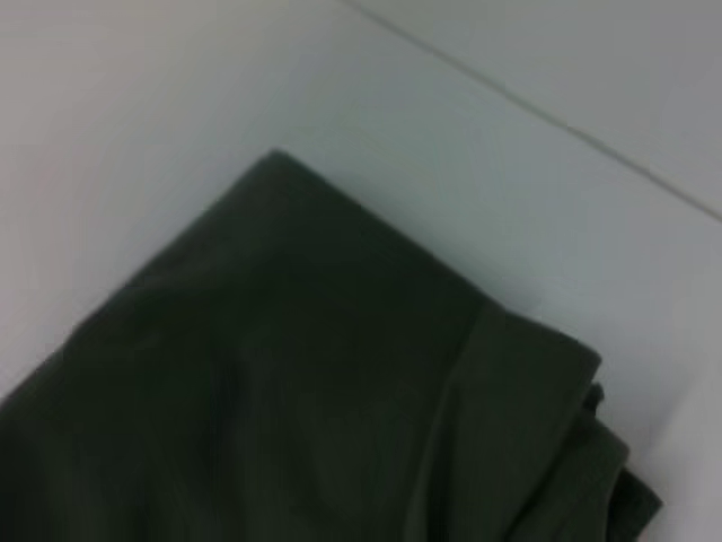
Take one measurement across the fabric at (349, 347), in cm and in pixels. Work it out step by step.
Actual span ~ 23.2 cm
Endpoints: (61, 347), (586, 347)
Apparent span = 586 - 61 = 525 px
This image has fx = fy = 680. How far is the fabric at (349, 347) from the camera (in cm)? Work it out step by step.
Depth = focal length * actual span / apparent span = 680 * 23.2 / 525 = 30.0 cm
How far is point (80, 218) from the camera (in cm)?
36.7
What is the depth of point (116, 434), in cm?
29.3
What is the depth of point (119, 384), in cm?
30.2
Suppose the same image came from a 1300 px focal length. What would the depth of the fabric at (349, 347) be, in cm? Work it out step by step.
Depth = focal length * actual span / apparent span = 1300 * 23.2 / 525 = 57.4 cm
